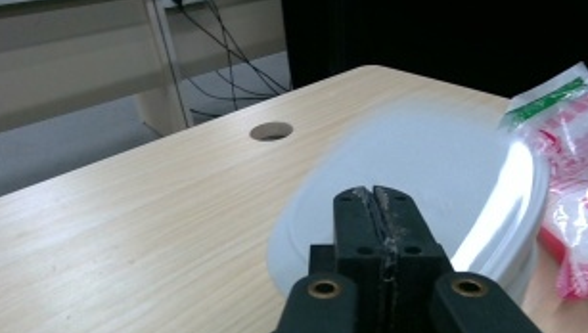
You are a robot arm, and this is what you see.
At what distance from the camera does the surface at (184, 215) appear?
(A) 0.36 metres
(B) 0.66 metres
(A) 0.36 metres
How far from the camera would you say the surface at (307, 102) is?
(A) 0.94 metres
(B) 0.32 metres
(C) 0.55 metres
(C) 0.55 metres
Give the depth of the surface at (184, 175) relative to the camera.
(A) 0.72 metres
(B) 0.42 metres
(B) 0.42 metres
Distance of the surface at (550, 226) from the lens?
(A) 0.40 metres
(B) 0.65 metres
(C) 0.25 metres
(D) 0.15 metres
(C) 0.25 metres
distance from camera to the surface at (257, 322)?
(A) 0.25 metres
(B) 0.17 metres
(A) 0.25 metres
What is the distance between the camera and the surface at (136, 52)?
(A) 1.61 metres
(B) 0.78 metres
(A) 1.61 metres
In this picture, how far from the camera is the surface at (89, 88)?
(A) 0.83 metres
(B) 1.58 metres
(B) 1.58 metres
